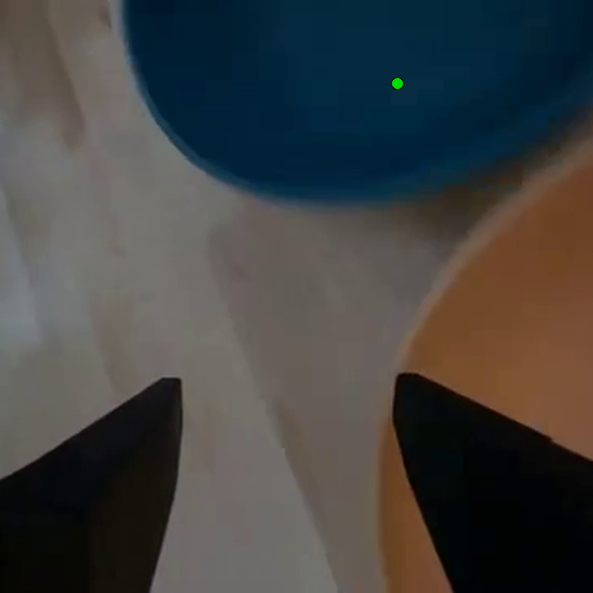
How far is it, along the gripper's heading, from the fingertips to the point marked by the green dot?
About 10.4 centimetres
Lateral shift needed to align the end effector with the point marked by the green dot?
4.5 centimetres right
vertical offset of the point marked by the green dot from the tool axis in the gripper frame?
6.2 centimetres up
